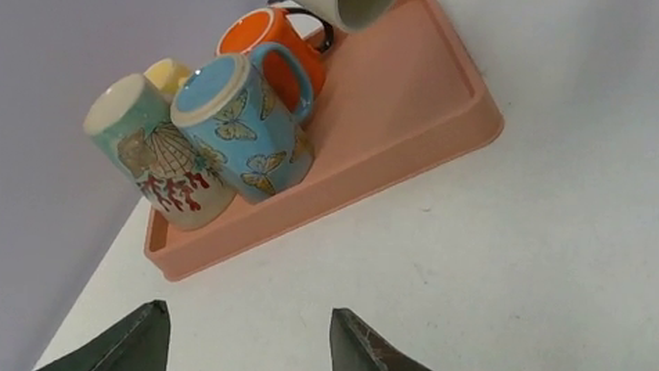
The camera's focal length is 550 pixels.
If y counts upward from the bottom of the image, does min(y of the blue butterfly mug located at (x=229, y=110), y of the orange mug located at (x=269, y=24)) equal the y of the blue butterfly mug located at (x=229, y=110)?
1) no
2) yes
2

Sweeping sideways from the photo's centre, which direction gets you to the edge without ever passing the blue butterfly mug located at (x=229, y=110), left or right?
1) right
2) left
1

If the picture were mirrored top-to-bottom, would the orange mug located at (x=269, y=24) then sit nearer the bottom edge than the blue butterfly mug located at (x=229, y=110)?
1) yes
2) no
1

